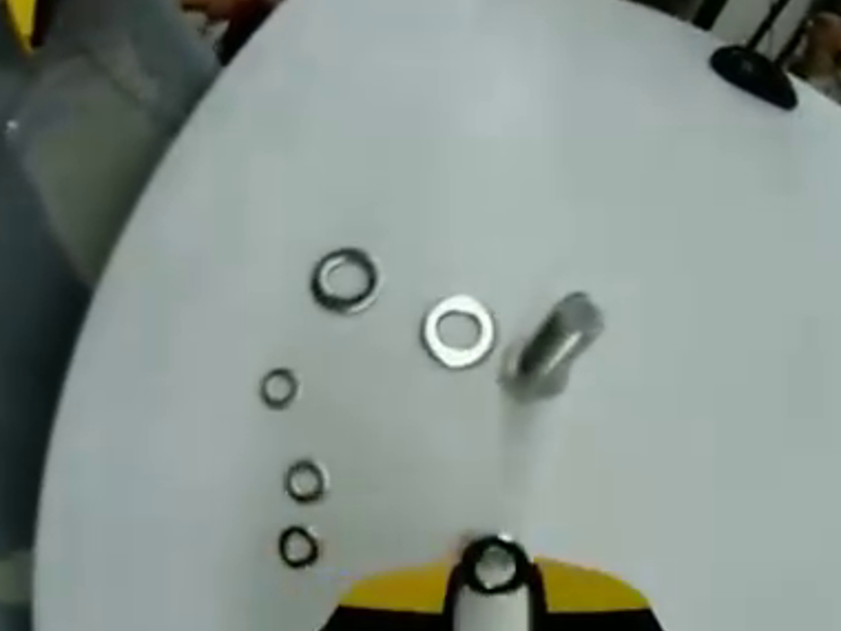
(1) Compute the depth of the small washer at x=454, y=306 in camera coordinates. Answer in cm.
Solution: 22.7
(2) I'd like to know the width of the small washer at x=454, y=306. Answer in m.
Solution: 0.034
